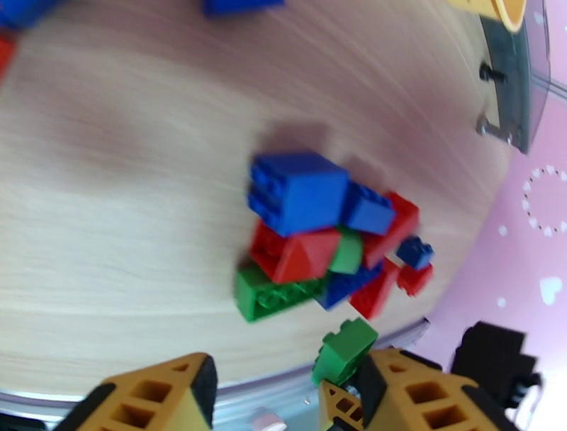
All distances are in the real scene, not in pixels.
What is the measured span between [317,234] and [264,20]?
4.52 inches

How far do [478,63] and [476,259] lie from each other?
0.54 meters

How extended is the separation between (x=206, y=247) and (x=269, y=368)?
18.4cm

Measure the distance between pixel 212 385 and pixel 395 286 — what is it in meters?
0.33

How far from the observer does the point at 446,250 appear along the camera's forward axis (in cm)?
43.6

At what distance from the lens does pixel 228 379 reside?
0.25 m

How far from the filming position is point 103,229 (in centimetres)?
12.1

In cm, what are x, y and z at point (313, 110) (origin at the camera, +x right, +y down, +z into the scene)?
(1.5, -6.1, 15.7)

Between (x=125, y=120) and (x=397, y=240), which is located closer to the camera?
(x=125, y=120)

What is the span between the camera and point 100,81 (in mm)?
89

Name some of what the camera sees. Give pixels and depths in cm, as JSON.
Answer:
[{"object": "small green brick", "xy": [343, 351], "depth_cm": 16.4}]

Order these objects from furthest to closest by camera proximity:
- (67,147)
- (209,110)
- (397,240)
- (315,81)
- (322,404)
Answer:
(397,240)
(322,404)
(315,81)
(209,110)
(67,147)

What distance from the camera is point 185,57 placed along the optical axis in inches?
4.15

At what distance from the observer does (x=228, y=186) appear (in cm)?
15.2

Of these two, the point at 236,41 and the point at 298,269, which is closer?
the point at 236,41

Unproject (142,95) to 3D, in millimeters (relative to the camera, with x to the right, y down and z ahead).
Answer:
(-59, -52, 104)

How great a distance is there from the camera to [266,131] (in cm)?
14.8

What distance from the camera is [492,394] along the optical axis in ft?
0.25
